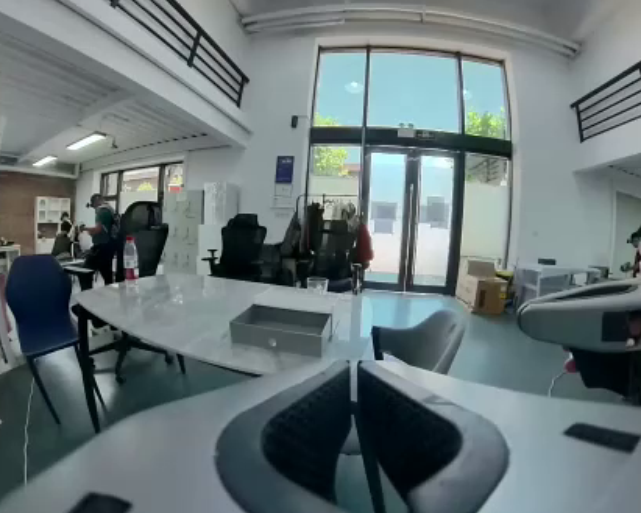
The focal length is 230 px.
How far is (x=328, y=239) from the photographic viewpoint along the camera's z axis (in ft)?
9.609

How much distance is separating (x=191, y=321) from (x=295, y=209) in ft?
10.404

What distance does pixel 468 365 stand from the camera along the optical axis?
5.361 ft

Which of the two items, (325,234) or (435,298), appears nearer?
(325,234)

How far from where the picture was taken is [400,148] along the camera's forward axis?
3.544 meters

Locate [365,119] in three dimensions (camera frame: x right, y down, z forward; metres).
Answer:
(0.726, -2.342, 3.586)

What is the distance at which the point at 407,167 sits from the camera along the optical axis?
140.09 inches

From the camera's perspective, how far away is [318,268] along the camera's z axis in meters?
2.762

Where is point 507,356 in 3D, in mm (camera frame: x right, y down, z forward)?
(1688, 948, 1677)

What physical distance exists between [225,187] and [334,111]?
2.258 meters

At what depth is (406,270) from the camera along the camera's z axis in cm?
368.0

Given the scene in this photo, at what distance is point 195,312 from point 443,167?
3.991 metres

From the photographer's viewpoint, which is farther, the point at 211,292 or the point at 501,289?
the point at 501,289

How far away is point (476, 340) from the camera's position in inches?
80.01

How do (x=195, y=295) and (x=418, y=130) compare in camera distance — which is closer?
(x=195, y=295)

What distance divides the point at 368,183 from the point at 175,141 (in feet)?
12.472

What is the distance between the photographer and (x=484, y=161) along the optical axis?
326.7 centimetres

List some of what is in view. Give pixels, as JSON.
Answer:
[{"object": "box", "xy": [279, 328]}]
